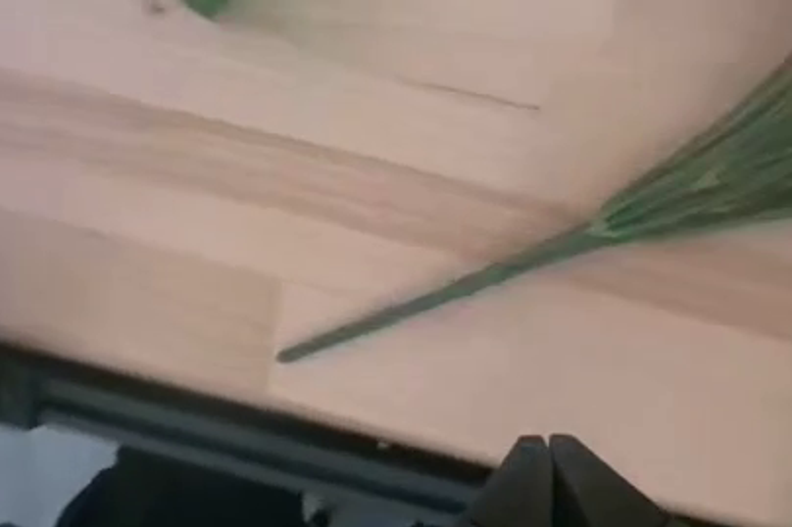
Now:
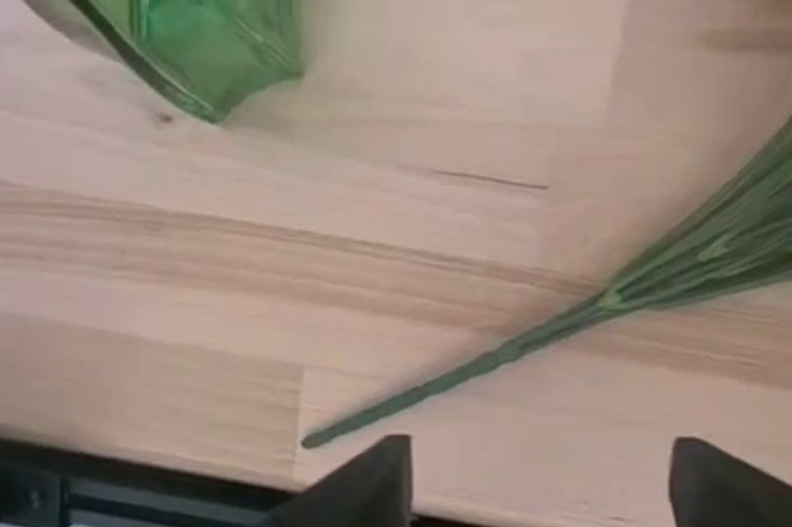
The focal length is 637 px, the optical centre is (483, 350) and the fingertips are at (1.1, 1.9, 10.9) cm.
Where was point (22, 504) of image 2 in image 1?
out of view
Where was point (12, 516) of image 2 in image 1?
out of view
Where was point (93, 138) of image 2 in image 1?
[81, 24]
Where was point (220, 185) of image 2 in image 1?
[209, 83]
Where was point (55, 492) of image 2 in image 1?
[27, 390]
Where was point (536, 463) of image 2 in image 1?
[510, 395]
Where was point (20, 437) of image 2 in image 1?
out of view
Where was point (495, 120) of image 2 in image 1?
[492, 34]
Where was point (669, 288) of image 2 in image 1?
[658, 220]
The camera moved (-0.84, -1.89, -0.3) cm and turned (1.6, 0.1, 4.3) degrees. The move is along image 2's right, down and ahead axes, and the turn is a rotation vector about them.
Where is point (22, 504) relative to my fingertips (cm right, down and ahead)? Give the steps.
In image 1: out of view, so can't triangulate
Depth by eye ≈ 23.2 cm
Right of the camera ≈ -17.1 cm
Down from the camera ≈ 5.7 cm
Offset = (right, down, depth) − fingertips = (-17.1, 5.7, 23.2) − (1.1, 1.9, 10.9) = (-18.2, 3.8, 12.3) cm
Would the fingertips close on that exact spot? no
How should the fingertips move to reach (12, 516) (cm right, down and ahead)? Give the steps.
In image 1: out of view, so can't triangulate
Depth by eye ≈ 23.2 cm
Right of the camera ≈ -17.4 cm
Down from the camera ≈ 6.2 cm
Offset = (right, down, depth) − fingertips = (-17.4, 6.2, 23.2) − (1.1, 1.9, 10.9) = (-18.5, 4.3, 12.3) cm
Would the fingertips close on that exact spot? no
